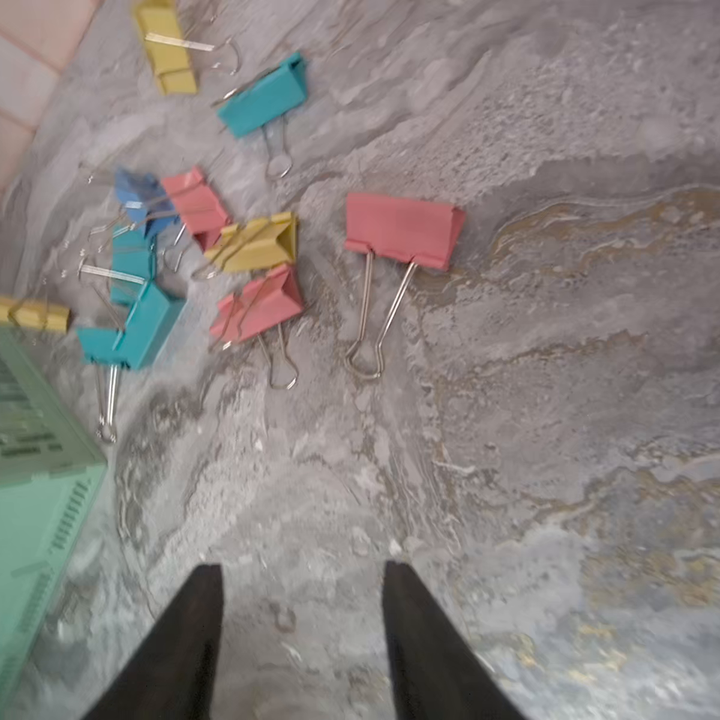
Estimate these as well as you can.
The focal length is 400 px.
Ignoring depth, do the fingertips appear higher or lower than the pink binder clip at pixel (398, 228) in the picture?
lower
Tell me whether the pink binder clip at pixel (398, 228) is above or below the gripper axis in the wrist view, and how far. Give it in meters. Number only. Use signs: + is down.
-0.054
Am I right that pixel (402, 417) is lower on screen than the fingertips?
no
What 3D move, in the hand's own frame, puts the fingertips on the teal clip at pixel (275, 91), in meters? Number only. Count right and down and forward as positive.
-0.019, -0.110, 0.199
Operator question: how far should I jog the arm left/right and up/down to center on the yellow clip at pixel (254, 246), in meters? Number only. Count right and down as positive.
-0.030, -0.039
